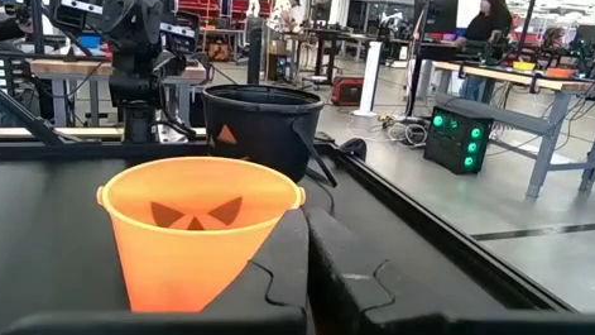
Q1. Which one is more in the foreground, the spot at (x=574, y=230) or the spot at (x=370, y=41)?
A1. The spot at (x=574, y=230)

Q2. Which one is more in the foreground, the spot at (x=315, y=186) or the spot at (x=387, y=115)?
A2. The spot at (x=315, y=186)

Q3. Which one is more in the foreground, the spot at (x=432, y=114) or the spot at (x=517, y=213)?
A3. The spot at (x=517, y=213)

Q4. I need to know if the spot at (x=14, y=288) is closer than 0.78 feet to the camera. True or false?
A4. False

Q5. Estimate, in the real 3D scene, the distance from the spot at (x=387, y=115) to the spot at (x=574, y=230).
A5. 7.5 feet

